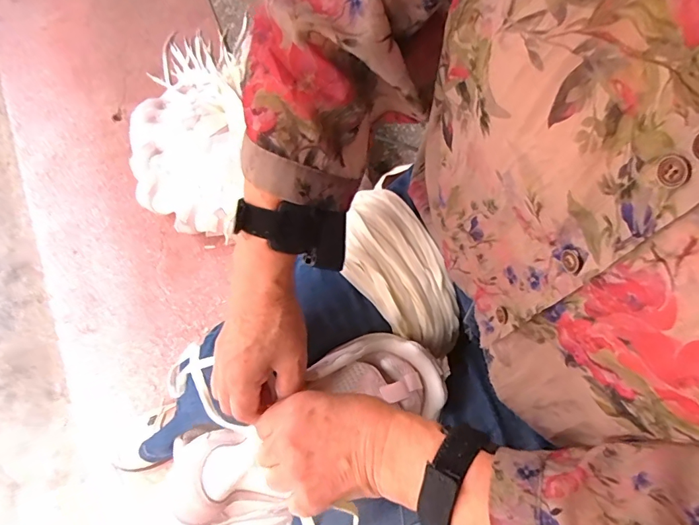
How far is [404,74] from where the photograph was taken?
27.7cm

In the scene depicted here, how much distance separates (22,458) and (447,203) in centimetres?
92.9

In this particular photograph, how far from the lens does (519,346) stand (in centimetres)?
29.5

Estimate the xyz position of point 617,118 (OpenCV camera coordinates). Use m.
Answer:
(0.100, -0.054, 0.168)

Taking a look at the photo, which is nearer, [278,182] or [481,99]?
[481,99]

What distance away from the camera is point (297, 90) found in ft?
0.90

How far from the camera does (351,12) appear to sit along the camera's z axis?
0.25 m

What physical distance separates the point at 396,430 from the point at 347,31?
0.24m

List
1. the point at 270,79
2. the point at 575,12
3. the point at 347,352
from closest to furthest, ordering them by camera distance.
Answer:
the point at 575,12 < the point at 270,79 < the point at 347,352

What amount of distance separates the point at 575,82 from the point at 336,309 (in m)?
0.27

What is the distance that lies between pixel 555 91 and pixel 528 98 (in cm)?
1.2

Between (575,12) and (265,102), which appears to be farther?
(265,102)

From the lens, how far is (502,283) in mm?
283

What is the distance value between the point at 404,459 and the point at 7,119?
1159mm

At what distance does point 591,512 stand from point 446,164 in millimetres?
195

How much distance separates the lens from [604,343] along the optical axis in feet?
0.69

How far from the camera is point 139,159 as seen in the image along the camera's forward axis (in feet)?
2.72

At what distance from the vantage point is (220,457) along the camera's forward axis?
0.36m

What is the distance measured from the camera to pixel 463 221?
0.28m

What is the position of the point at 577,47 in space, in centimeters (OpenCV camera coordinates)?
(8.5, -8.0, 16.8)

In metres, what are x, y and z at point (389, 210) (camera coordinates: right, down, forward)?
(0.039, -0.050, 0.438)

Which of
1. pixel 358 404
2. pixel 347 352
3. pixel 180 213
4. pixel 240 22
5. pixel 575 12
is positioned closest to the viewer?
pixel 575 12

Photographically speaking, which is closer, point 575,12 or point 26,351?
point 575,12
